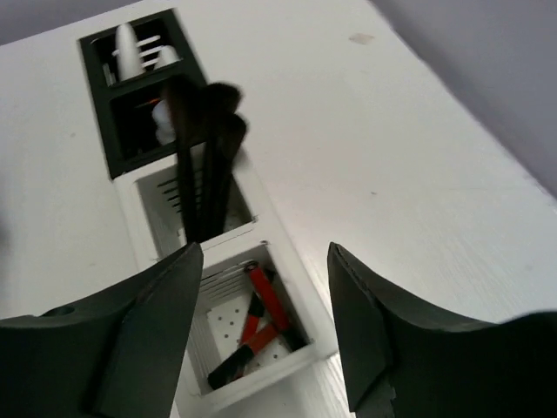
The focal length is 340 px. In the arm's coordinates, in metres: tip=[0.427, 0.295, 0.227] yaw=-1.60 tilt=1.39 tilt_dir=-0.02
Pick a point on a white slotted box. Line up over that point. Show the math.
White slotted box: pixel (256, 237)
Going straight down, the gripper lands at: (282, 321)
Gap right in the image ≈ -0.015 m
Gap up in the image ≈ 0.046 m
Image right, in the arm's axes = (cos(yaw), sin(yaw)) = (cos(-1.60), sin(-1.60)) = (-0.029, -1.000)
Image up, in the arm's axes = (-sin(yaw), cos(yaw)) = (1.000, -0.029)
Move = gap right × image right + gap up × image up = -0.015 × (-0.029, -1.000) + 0.046 × (1.000, -0.029) = (0.046, 0.014) m
Target = tip + move = (0.427, 0.295) + (0.046, 0.014) = (0.473, 0.309) m
Distance to move = √(0.046² + 0.014²) = 0.048 m
Lined up to begin with (within 0.02 m)? 0.048 ≥ 0.02, so no
